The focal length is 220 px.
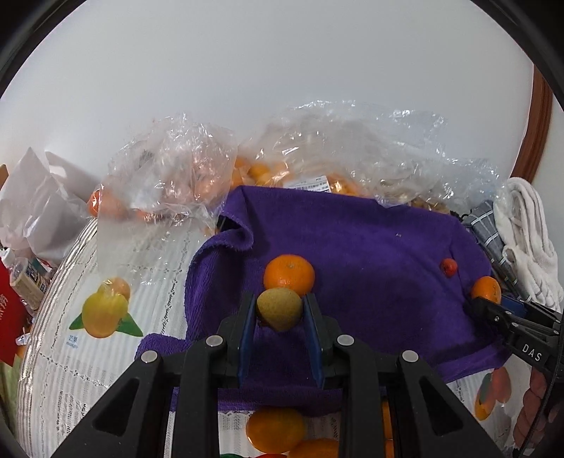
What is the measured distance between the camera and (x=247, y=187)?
233 millimetres

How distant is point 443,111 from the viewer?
0.250m

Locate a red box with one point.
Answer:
[9,317]

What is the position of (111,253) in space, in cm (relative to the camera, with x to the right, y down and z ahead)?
(-18.7, 1.1, 19.0)

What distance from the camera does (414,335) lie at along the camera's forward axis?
0.150 metres

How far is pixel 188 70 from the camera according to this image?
0.218 meters

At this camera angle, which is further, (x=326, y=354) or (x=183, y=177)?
(x=183, y=177)

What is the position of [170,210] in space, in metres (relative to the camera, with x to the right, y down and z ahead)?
(-0.120, -0.037, 0.217)

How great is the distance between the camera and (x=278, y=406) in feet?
0.310

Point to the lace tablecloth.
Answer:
(71, 370)

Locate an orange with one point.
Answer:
(487, 289)

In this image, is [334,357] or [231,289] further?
[231,289]

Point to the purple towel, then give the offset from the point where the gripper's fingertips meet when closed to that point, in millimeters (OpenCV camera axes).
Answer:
(370,240), offset (107, -39, 108)

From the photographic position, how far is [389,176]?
0.844 feet

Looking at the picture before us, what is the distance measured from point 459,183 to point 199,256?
34.5 cm

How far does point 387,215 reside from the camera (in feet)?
0.805

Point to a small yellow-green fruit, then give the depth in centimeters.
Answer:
(279, 312), 10.5 centimeters

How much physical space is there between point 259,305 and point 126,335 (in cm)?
12.3

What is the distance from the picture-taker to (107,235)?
20.9 centimetres

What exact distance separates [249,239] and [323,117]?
206 mm

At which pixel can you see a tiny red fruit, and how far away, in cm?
(449, 266), 19.4 cm

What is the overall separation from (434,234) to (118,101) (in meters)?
0.530

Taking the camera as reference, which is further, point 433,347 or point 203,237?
point 203,237
